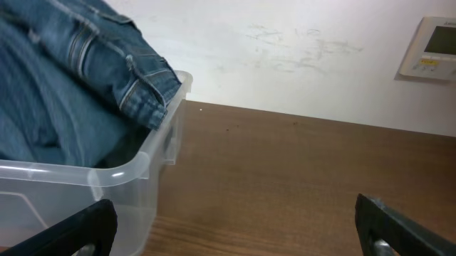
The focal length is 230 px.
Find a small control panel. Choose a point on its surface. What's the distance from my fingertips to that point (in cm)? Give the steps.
Where the fingertips would meet: pixel (225, 211), depth: about 9.5 cm
Small control panel: pixel (429, 48), depth: about 49.4 cm
Forward = object depth - fingertip depth = 49.4 - 9.5 = 39.9 cm
Right of the fingertips: about 43.8 cm
Down from the fingertips: about -20.4 cm
Total distance = sqrt(forward^2 + right^2 + down^2) = sqrt(39.9^2 + 43.8^2 + (-20.4)^2) = 62.7 cm
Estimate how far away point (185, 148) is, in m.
0.44
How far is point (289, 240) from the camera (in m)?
0.29
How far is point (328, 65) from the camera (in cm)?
55.4
